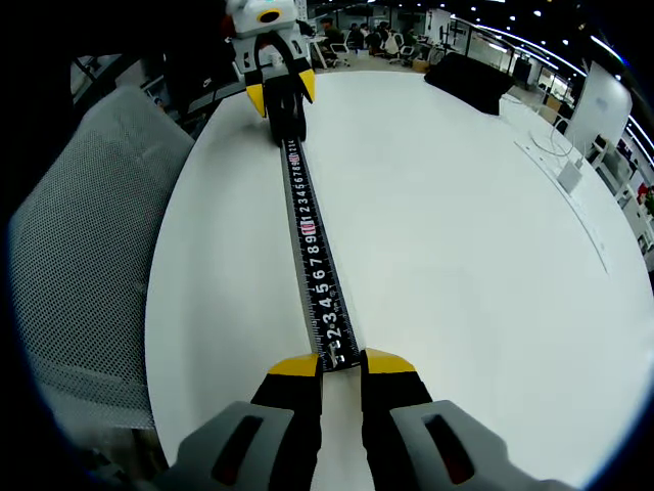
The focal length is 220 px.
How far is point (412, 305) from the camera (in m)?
0.14
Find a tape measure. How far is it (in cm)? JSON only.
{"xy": [323, 302], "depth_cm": 13.5}
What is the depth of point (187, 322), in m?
0.14
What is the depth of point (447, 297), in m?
0.14
